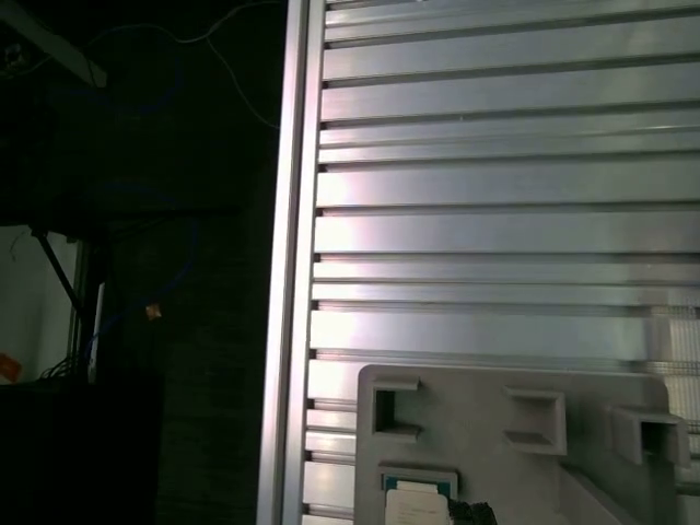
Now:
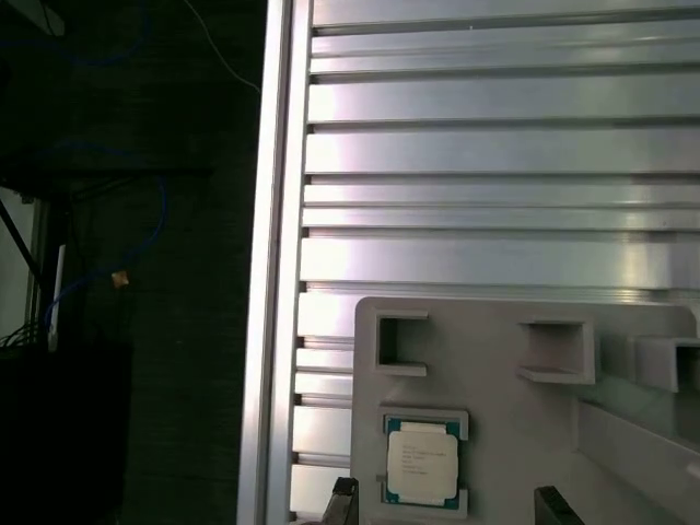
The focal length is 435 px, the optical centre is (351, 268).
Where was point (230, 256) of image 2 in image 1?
[256, 291]
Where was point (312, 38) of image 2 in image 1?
[320, 131]
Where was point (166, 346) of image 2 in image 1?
[195, 376]
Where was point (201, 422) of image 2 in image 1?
[227, 452]
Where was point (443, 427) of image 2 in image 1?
[435, 486]
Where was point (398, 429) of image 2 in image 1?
[395, 487]
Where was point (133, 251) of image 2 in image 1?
[166, 285]
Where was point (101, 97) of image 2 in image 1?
[139, 142]
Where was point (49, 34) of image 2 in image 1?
[96, 87]
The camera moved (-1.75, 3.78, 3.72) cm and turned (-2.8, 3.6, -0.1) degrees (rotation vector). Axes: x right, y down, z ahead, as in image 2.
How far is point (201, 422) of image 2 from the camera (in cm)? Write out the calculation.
Same point in image 1: (227, 452)
Lens distortion: small
Corrected for the turn = (227, 452) rotated by (2.8, -3.6, 0.1) degrees = (199, 431)
Disparity in y = 431 − 422 = 9 px, too small to triangulate
Depth by eye ≈ 119.4 cm
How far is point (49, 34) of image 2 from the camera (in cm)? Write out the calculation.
Same point in image 1: (96, 87)
Lens distortion: small
Corrected for the turn = (96, 87) rotated by (2.8, -3.6, 0.1) degrees = (52, 53)
Disparity in y = 53 − 34 = 19 px
Pixels from centre = 53 − 268 = -215 px
Depth = (focal length × move down − pixels from centre × move ahead) ÷ disparity = (435 × 3.78 − (-215) × 3.72) ÷ 19 = (1644.3 − (-799.8)) ÷ 19 = 2444.1 ÷ 19 = 128.6 cm
